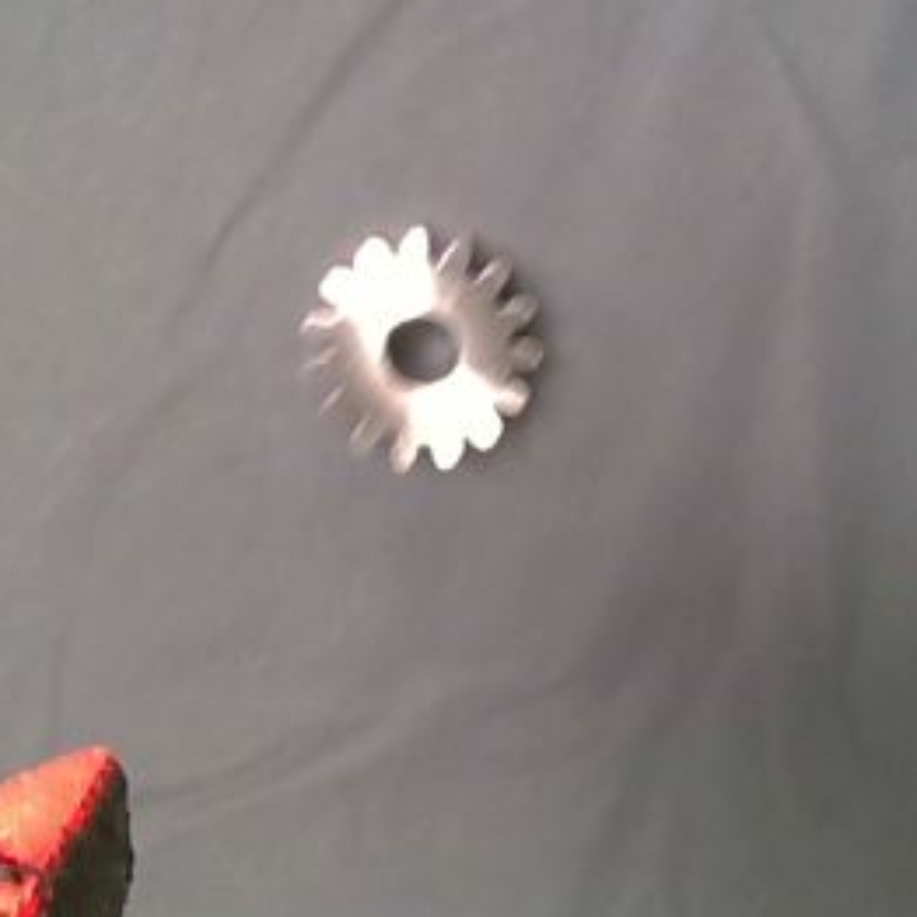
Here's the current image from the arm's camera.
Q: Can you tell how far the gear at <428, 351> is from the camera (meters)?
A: Looks like 0.297 meters.
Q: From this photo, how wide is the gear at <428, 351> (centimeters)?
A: 4.4 centimeters wide.
